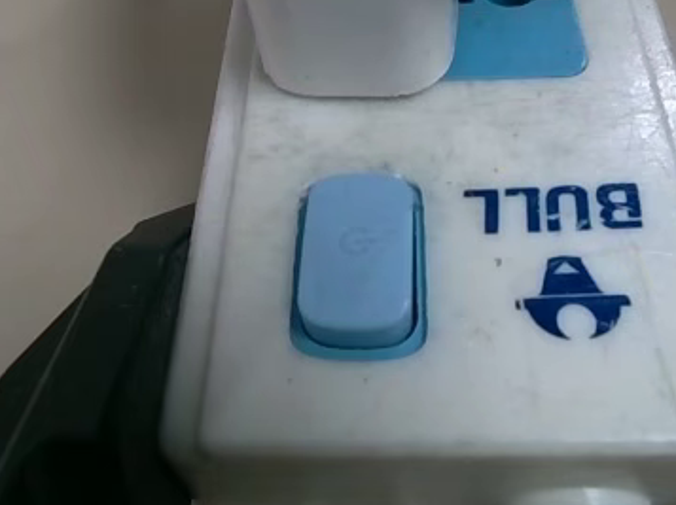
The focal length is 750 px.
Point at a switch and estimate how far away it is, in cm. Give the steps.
Pixel: (355, 284)
Opposite edges: (298, 260), (416, 262)
Span in pixels = sqrt((416 - 298)**2 + (262 - 260)**2) = 118 px
Physical span ~ 1.1 cm
Distance = focal length * physical span / span in pixels = 750 * 1.1 / 118 = 7.0 cm
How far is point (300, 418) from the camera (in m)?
0.066
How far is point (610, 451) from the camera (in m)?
0.064
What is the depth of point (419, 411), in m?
0.067
